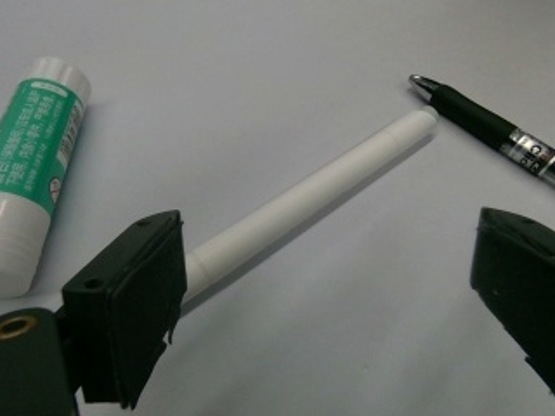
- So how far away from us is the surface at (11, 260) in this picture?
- ~11.3 cm.
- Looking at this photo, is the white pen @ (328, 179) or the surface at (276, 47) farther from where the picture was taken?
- The surface at (276, 47).
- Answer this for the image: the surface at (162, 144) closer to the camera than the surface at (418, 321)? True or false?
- False.
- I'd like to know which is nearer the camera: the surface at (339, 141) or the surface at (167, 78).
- The surface at (339, 141).
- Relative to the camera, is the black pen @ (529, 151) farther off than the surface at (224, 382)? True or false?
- True.
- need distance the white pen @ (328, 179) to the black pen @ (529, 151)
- ~8.6 cm.
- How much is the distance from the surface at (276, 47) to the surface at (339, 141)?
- ~7.6 cm.
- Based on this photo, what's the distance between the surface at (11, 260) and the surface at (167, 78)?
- ~11.4 cm.
